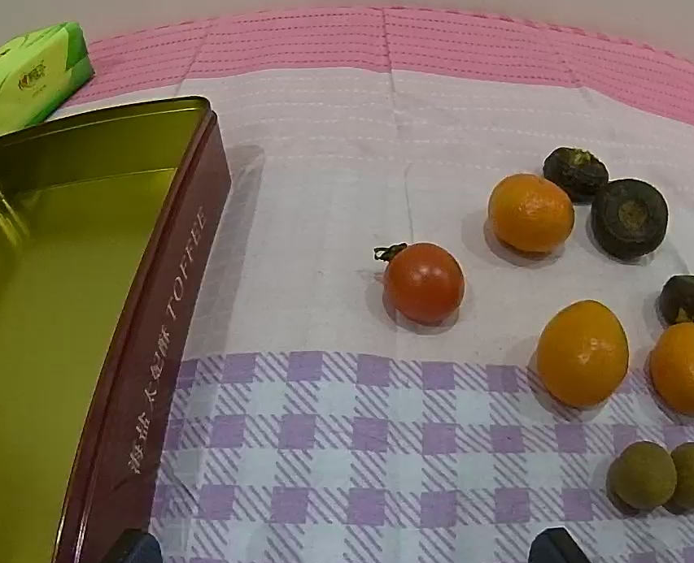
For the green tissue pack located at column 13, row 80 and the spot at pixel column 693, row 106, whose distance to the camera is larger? the spot at pixel column 693, row 106
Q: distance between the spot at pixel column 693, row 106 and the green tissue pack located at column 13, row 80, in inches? about 22.0 inches
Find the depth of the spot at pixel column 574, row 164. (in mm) about 247 millimetres
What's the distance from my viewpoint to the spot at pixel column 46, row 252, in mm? about 240 millimetres
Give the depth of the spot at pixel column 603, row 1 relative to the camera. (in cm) about 40.5 centimetres
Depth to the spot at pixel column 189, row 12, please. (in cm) about 44.6 centimetres
